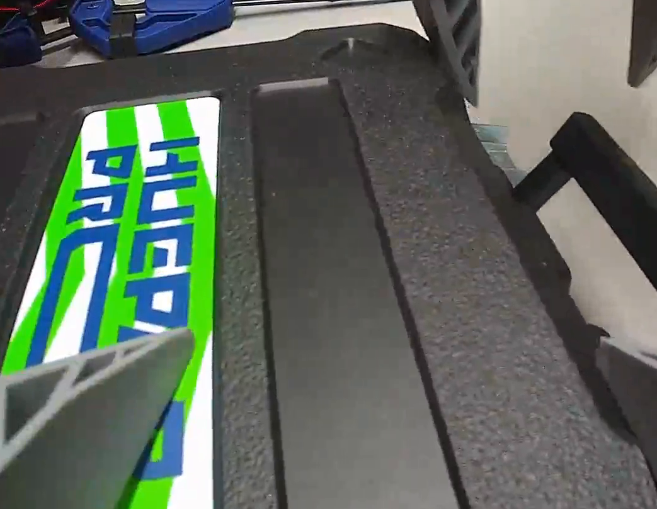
### Depth-wise, which is further back, point x=195, y=397 or point x=48, y=174?
point x=48, y=174

### What's the camera depth reading for point x=463, y=326 in m? A rough figure will do.
0.12

### is point x=573, y=341 nearer to camera compared to point x=136, y=74
True or false?
True.

### which is deeper point x=372, y=330 or point x=167, y=83
point x=167, y=83

